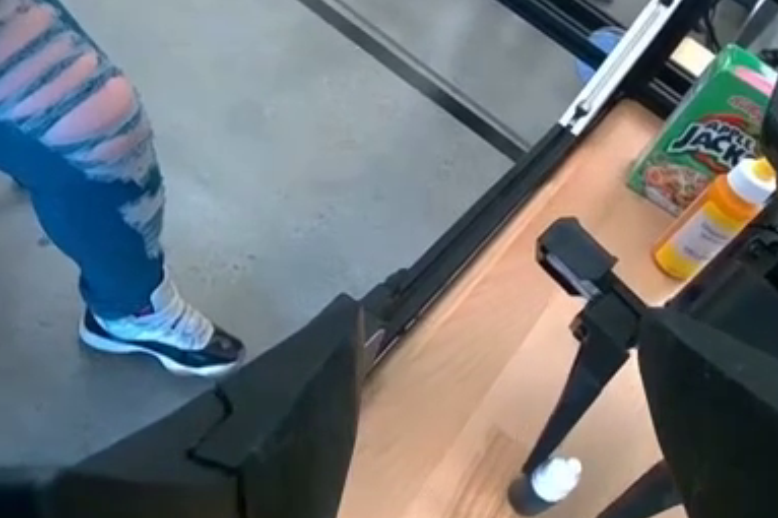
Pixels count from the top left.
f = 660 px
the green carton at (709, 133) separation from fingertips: 40.4 cm
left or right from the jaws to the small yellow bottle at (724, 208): Right
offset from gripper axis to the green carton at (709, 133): Right: 17.3 cm, then down: 4.7 cm
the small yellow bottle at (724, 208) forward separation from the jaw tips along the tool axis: 30.4 cm
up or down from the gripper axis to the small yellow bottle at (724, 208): Down
